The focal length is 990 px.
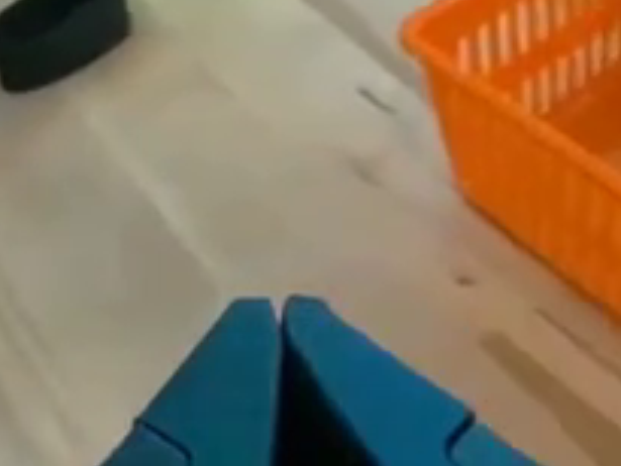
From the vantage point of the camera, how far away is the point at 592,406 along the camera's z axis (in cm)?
23.9

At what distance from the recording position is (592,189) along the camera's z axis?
218mm

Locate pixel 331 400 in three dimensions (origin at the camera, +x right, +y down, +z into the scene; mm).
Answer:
(1, 13, 80)

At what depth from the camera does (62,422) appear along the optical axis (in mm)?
242

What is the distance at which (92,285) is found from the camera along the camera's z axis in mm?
268

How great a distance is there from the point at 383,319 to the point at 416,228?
0.102 ft

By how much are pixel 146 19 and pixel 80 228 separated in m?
0.095

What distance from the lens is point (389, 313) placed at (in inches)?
10.13

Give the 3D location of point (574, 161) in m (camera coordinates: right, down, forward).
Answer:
(0.054, -0.015, 0.214)

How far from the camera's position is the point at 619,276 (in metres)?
0.235

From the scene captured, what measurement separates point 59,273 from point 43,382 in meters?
0.035

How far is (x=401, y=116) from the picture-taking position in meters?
0.301

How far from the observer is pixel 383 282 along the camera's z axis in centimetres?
26.4

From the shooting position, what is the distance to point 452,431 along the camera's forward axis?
7.5 centimetres

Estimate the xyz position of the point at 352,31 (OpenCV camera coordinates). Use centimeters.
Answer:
(1.3, -6.7, 32.7)
